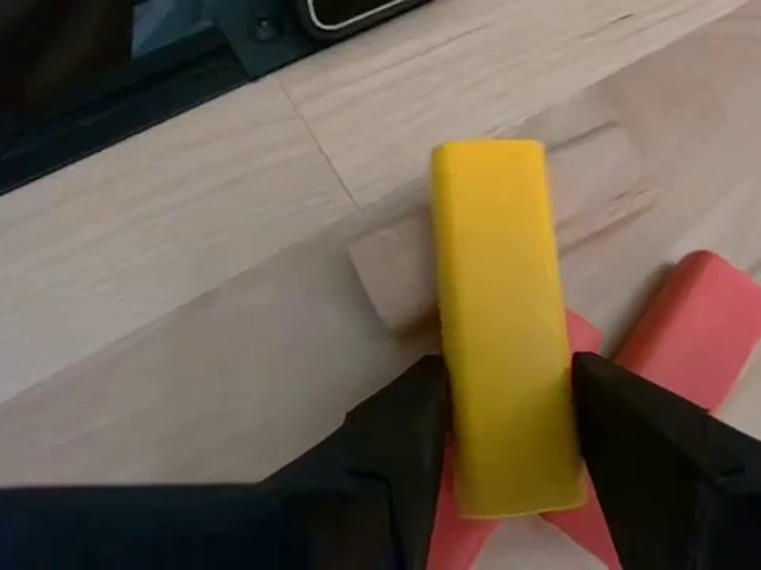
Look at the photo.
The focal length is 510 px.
What's the depth to the tan block seen at (401,262)?
(A) 11.0 cm
(B) 25.6 cm
(C) 16.8 cm
-> (A)
Not the length, the width: how wide is the yellow block seen at (497,333)?
(A) 1.2 cm
(B) 9.9 cm
(C) 2.4 cm
(D) 4.9 cm
-> (C)
Along its longest axis, how long is the yellow block seen at (497,333)?
(A) 7.1 cm
(B) 3.5 cm
-> (A)
Tell me the distance between the yellow block seen at (497,333) and the tan block seen at (401,262).
(A) 2.8 cm
(B) 5.4 cm
-> (A)
What's the camera's distance to the yellow block seen at (497,333)?
(A) 27.6 cm
(B) 9.7 cm
(C) 5.7 cm
(D) 16.3 cm
-> (B)
